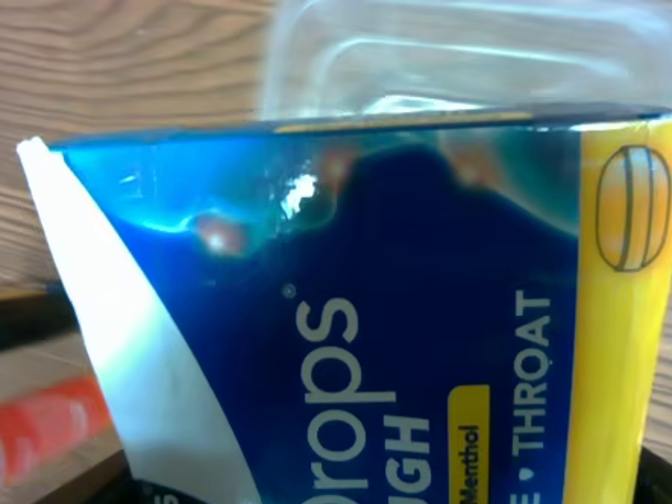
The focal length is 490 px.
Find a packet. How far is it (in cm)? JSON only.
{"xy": [366, 287], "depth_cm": 5.8}
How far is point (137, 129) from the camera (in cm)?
28.3
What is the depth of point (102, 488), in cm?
6.6
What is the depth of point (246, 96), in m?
0.269
